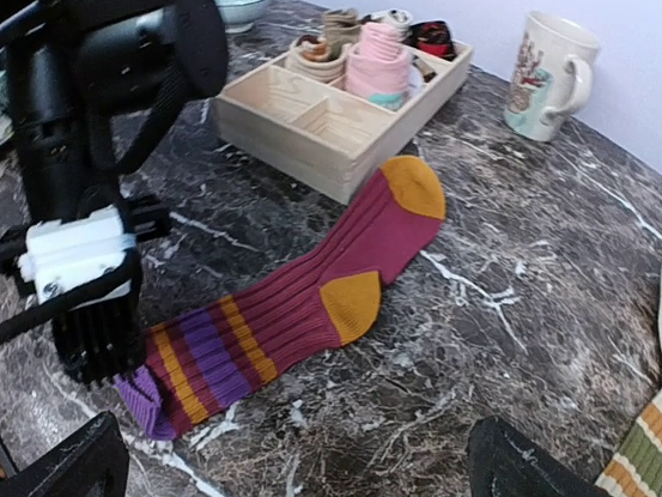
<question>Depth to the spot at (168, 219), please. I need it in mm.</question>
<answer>It's 207 mm away.</answer>
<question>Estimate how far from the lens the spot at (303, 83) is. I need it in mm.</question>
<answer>Roughly 387 mm from the viewpoint.</answer>
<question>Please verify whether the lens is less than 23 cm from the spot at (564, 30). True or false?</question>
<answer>False</answer>
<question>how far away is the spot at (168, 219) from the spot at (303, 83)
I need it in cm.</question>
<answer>That's roughly 24.1 cm.</answer>
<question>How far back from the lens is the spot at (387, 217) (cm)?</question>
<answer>33.4 cm.</answer>
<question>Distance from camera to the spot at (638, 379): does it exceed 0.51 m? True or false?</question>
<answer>False</answer>
